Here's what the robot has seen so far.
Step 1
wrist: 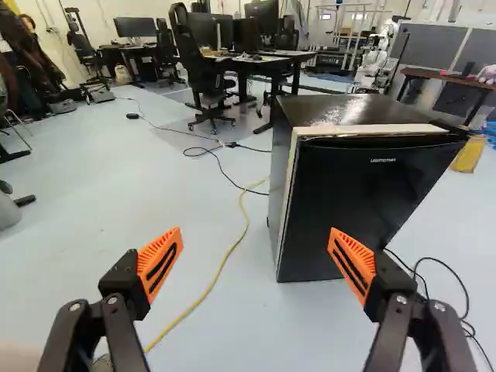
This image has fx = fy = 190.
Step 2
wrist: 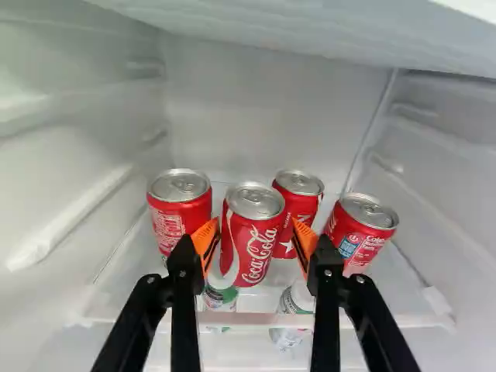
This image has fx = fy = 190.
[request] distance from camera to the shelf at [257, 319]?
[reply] roughly 18 centimetres
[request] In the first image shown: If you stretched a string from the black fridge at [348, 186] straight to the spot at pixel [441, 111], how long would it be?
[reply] roughly 345 centimetres
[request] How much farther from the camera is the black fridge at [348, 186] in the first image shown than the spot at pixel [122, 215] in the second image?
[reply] 34 centimetres
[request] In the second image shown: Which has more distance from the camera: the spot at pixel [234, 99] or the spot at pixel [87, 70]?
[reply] the spot at pixel [234, 99]
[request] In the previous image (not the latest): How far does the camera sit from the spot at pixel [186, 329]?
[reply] roughly 82 centimetres
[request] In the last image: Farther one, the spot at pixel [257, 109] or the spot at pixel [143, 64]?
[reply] the spot at pixel [257, 109]
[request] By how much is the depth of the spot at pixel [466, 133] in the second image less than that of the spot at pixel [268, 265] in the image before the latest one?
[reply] 84 centimetres
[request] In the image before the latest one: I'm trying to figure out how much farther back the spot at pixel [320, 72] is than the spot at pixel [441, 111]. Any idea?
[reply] roughly 283 centimetres
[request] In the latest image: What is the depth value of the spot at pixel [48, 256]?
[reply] roughly 13 centimetres
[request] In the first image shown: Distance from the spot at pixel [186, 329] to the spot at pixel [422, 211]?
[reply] roughly 173 centimetres
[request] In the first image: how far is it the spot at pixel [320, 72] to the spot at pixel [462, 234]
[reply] roughly 579 centimetres
